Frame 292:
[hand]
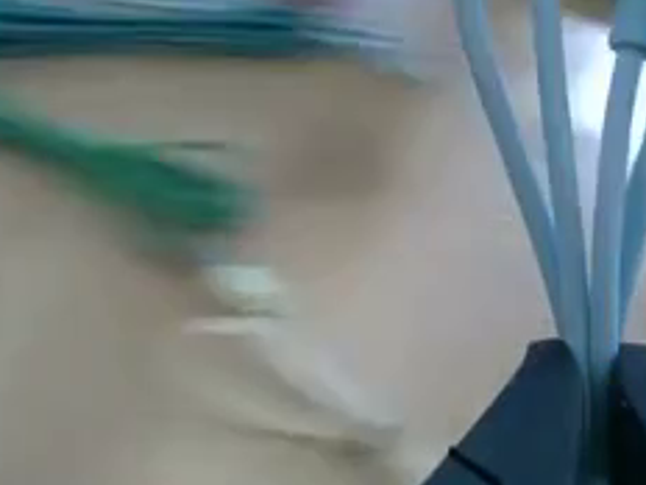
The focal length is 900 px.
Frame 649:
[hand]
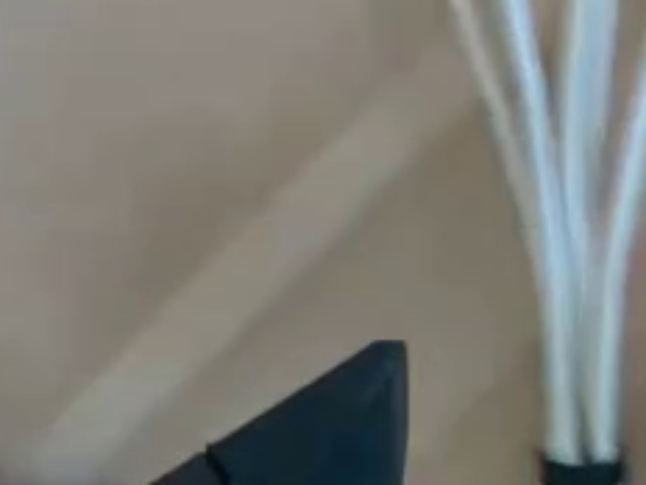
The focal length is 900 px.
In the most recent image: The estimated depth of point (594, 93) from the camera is thirteen centimetres.
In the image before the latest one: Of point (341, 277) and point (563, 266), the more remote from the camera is point (341, 277).
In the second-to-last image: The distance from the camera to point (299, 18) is forty-five centimetres.
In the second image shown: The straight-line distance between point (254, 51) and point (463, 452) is seven centimetres.
